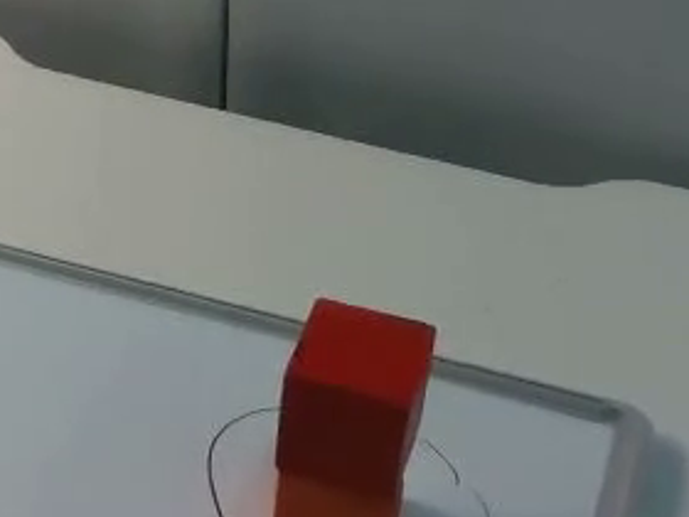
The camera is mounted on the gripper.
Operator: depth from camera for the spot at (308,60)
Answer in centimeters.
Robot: That's 96.1 cm.
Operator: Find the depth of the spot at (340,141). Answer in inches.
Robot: The camera is 35.5 in from the spot at (340,141).
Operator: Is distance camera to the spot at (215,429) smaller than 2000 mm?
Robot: Yes
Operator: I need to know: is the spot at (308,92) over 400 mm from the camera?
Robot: Yes
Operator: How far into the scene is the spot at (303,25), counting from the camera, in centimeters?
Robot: 95.0 cm.
